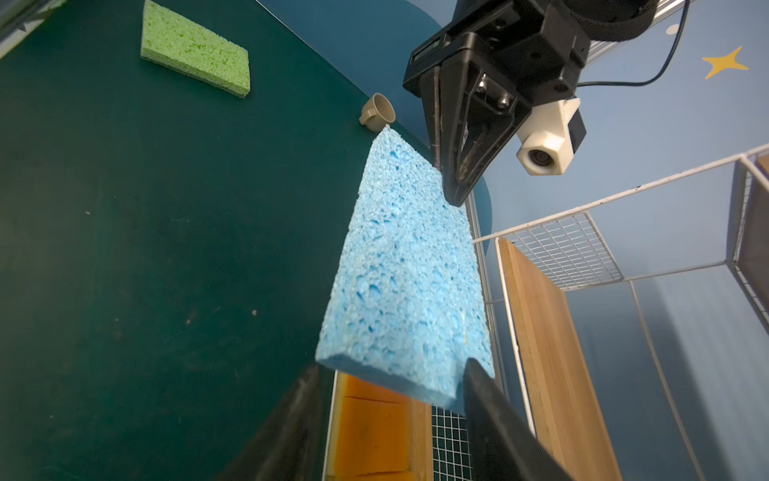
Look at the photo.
In a right-to-left scan of the image, is the green sponge at (x=180, y=44) met before or after the midpoint?
After

If a robot used the green sponge at (x=180, y=44)'s position as its estimate of where the blue sponge at (x=404, y=329) is, which way would that estimate be off in the image, right or left?
Left

